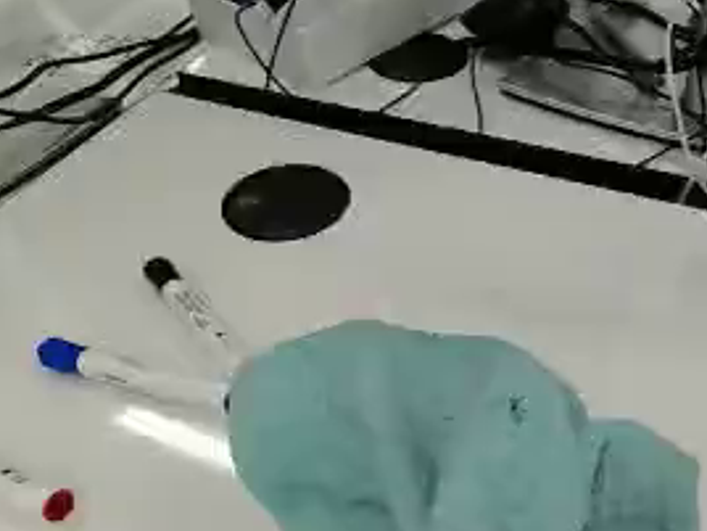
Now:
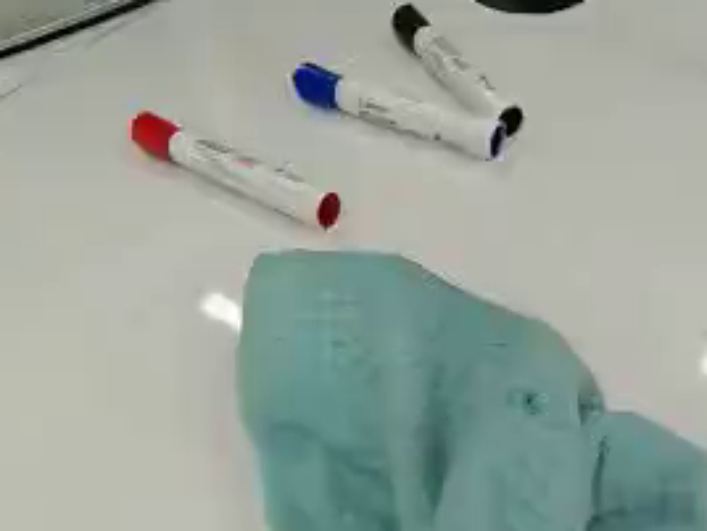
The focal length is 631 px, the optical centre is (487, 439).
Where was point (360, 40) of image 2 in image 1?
[116, 293]
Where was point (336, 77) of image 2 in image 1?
[79, 349]
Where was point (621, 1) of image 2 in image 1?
[376, 214]
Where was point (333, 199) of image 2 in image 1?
[63, 495]
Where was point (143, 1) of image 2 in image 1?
out of view
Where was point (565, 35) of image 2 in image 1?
[323, 257]
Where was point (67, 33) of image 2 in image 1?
out of view
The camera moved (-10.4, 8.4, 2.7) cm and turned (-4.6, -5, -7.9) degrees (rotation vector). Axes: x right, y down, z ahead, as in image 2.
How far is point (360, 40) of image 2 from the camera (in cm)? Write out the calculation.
Match in image 1: (116, 293)
Lens distortion: small
Corrected for the turn = (116, 293) rotated by (4.6, 5, 7.9) degrees = (205, 201)
Disparity in y = 201 - 40 = 161 px
Pixels from centre = 201 - 439 = -238 px
Depth = (focal length * move down - pixels from centre * move ahead) / disparity = (631 * 8.4 - (-238) * 2.7) / 161 = (5300.4 - (-642.6)) / 161 = 5943 / 161 = 36.9 cm
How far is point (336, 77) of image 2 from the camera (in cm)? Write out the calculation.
Match in image 1: (79, 349)
Lens distortion: small
Corrected for the turn = (79, 349) rotated by (4.6, 5, 7.9) degrees = (165, 252)
Disparity in y = 252 - 77 = 175 px
Pixels from centre = 252 - 439 = -187 px
Depth = (focal length * move down - pixels from centre * move ahead) / disparity = (631 * 8.4 - (-187) * 2.7) / 175 = (5300.4 - (-504.9)) / 175 = 5805.3 / 175 = 33.2 cm
